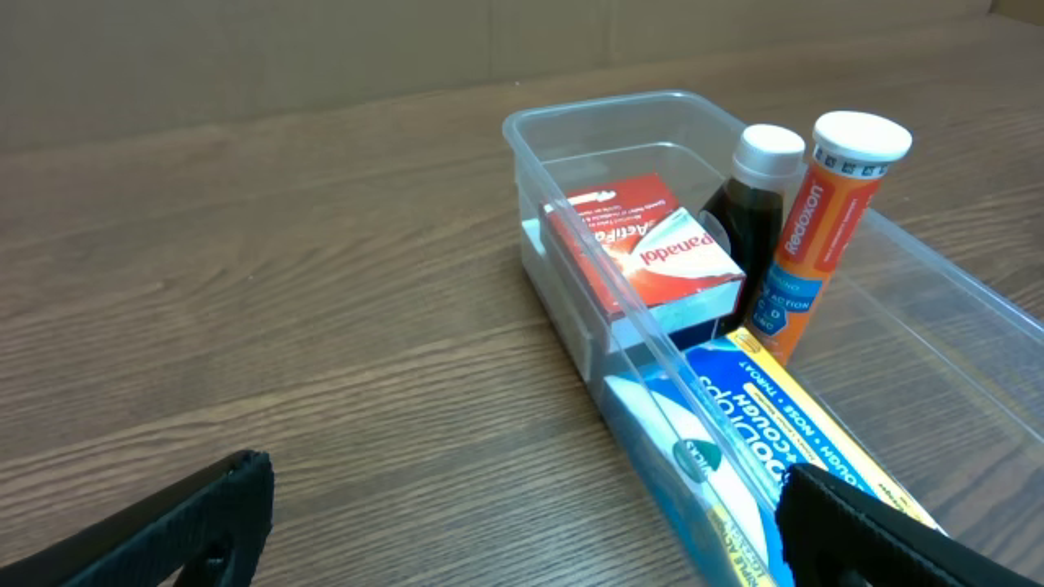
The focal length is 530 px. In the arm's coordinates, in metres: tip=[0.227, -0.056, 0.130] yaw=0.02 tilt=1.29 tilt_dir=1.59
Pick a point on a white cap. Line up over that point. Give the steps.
White cap: at (770, 149)
Spot straight below the gripper: below the picture
Gap right in the picture ≈ 0.115 m
Gap up in the picture ≈ 0.180 m
Picture right, in the arm's axes = (cos(yaw), sin(yaw)) = (cos(0.02), sin(0.02)) = (1.000, 0.020)
Picture up, in the arm's axes = (-sin(yaw), cos(yaw)) = (-0.020, 1.000)
Move = gap right · picture right + gap up · picture up = 0.115 · (1.000, 0.020) + 0.180 · (-0.020, 1.000) = (0.111, 0.182) m
Goal = tip + move = (0.227, -0.056) + (0.111, 0.182) = (0.338, 0.126) m
Length of the move = √(0.111² + 0.182²) = 0.213 m
Lined up before moving (within 0.02 m)? 0.213 ≥ 0.02, so no
